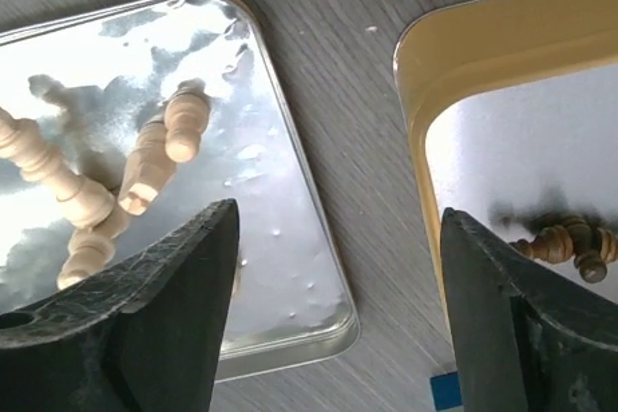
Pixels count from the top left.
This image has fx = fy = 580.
[request] Tell me how far into the scene the silver tray at [86, 71] sits, measured from the camera. (Unit: centimeters) Roughly is fine. Answer in JSON.
[reply] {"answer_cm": 20}
[request] What direction, left or right, puts the gripper in line with the silver tray at [86, 71]? Answer in JSON.
[reply] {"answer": "left"}
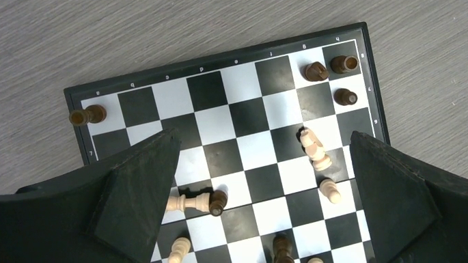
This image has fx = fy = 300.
[request] Tell me how far into the scene the dark brown pawn at [91, 115] sits, measured from the camera. (Unit: centimeters) Roughly is fine. Answer in JSON.
[reply] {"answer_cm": 25}
[request] What direction, left or right, puts the gripper in line with the dark brown pawn at [91, 115]? Answer in JSON.
[reply] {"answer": "left"}
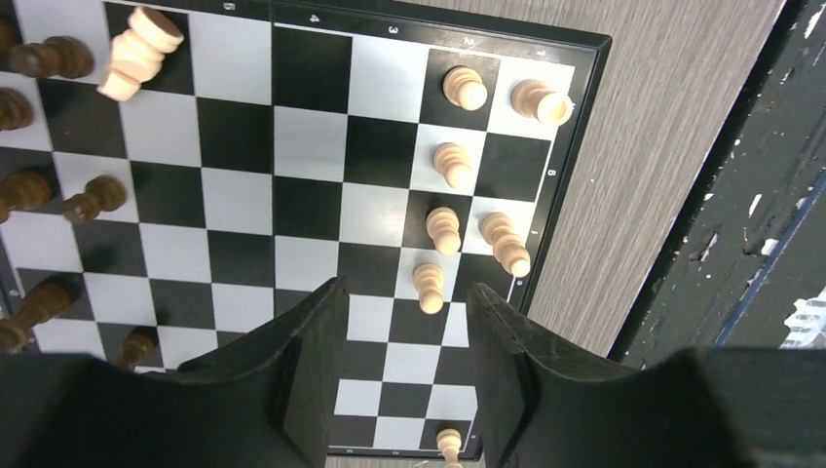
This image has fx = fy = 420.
[request] Tell me how far into the scene the chessboard at [265, 148] sits, measured from the camera. (Unit: centimeters) Roughly is fine. Answer in JSON.
[reply] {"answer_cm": 19}
[request] What direction, left or right, puts the gripper in line with the pale pawn at [442, 219]? Answer in JSON.
[reply] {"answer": "right"}
